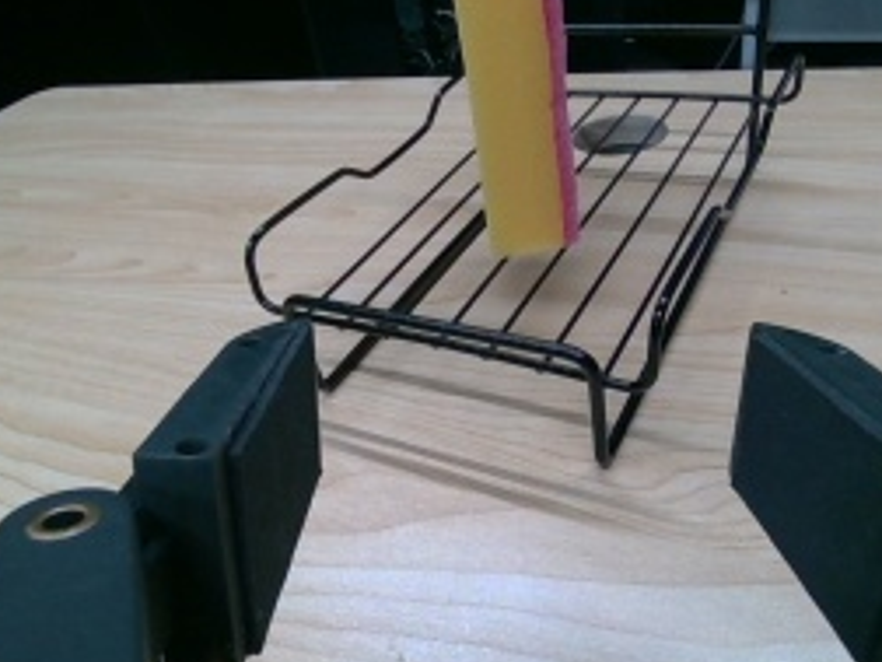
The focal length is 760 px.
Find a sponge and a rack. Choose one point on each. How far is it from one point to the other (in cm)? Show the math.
Sponge: at (533, 211), depth ≈ 24.8 cm
Rack: at (453, 299), depth ≈ 31.2 cm
Gap across the image ≈ 3.6 cm
Depth gap = 31.2 − 24.8 = 6.4 cm
Total distance = √(gap across the image² + depth gap²) = √(3.6² + 6.4²) = 7.3 cm
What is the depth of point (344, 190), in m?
0.41
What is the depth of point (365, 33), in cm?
152.6
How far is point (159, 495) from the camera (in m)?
0.07
